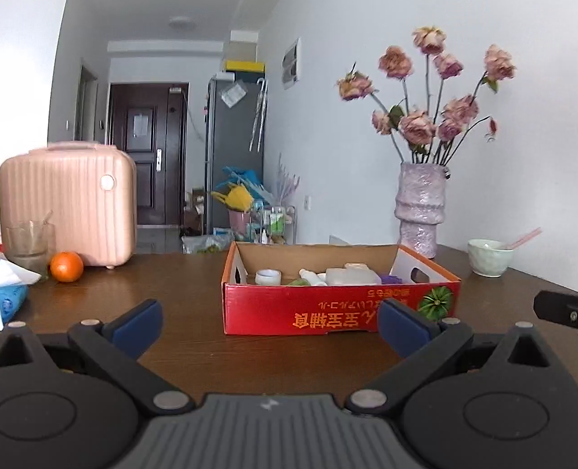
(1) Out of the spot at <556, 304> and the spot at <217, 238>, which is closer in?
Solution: spot at <556, 304>
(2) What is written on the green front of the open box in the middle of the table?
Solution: The box's front is red, not green.
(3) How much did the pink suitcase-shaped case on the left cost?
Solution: The photo can't tell us its price.
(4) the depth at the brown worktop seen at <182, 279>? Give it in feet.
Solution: 2.0
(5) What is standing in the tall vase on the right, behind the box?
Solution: Pink flowers
